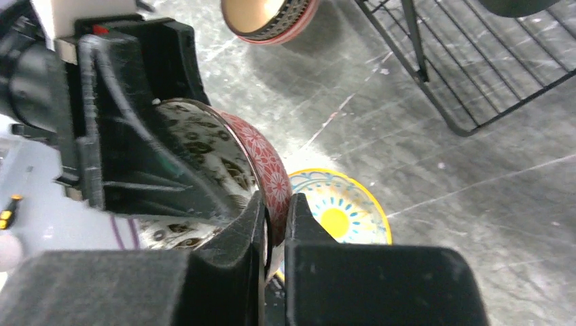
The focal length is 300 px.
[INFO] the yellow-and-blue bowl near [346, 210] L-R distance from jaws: Right by 6 cm.
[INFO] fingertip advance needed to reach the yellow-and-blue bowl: 7 cm.
